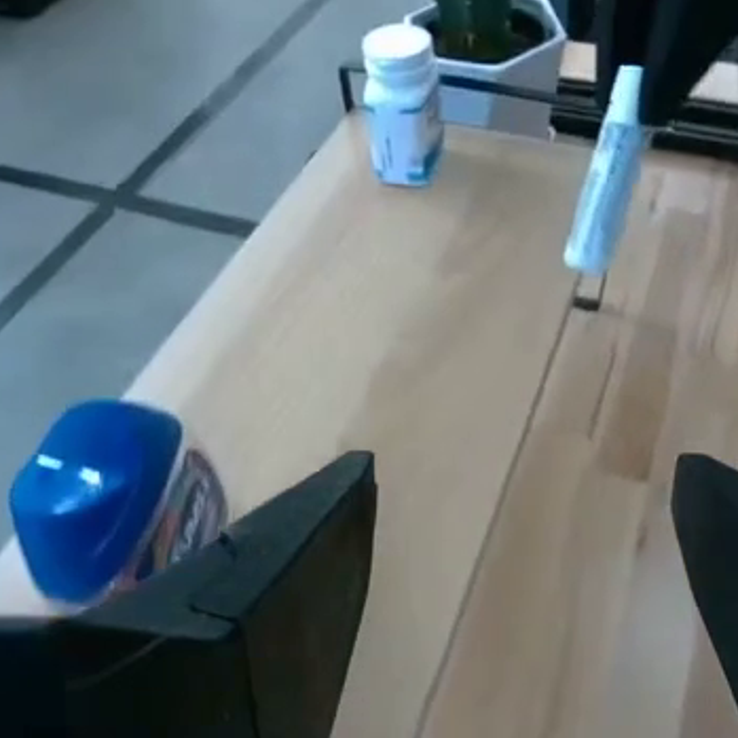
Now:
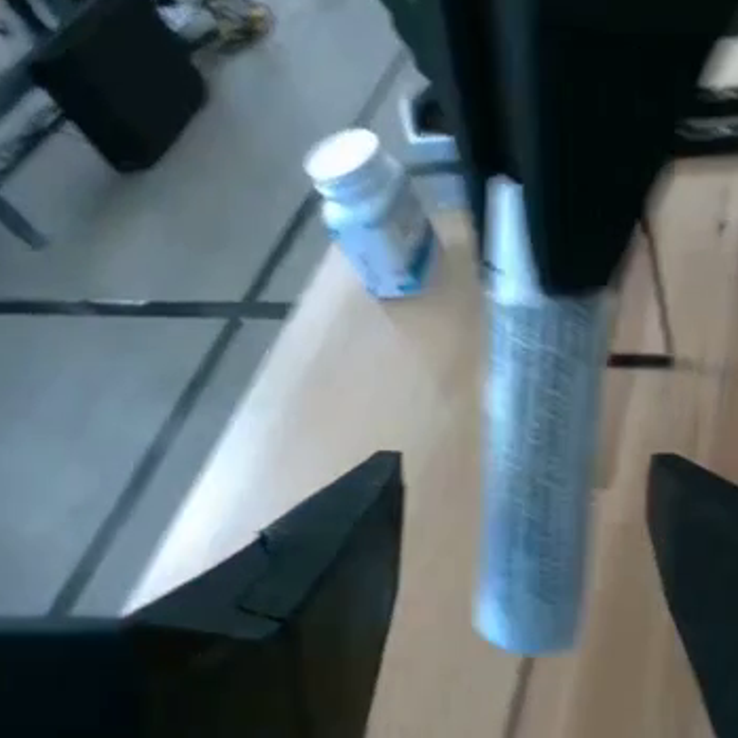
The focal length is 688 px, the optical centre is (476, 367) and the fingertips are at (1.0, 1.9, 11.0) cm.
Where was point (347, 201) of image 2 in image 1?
[392, 84]
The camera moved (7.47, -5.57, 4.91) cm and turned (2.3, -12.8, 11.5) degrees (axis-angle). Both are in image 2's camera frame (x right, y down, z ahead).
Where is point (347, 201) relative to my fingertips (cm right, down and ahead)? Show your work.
In image 1: (392, 84)
Lens distortion: small
Corrected for the turn = (392, 84) rotated by (-2.3, 12.8, -11.5) degrees = (495, 125)
Shift in x = 495 - 347 = 148 px
Pixels from centre = 495 - 476 = 19 px
Depth = (focal length * move right - pixels from centre * move ahead) / shift = (688 * 7.47 - 19 * 4.91) / 148 = (5139.36 - 93.29) / 148 = 5046.07 / 148 = 34.1 cm
Right of the camera = (x - centre x) * depth / focal length = (347 - 476) * 34.1 / 688 = -6.4 cm
Down from the camera = (y - centre y) * depth / focal length = (201 - 367) * 34.1 / 688 = -8.2 cm
From the fingertips = (right, down, depth) - fingertips = (-6.4, -8.2, 34.1) - (1.0, 1.9, 11.0) = (-7.4, -10.1, 23.1) cm
Between the fingers? no
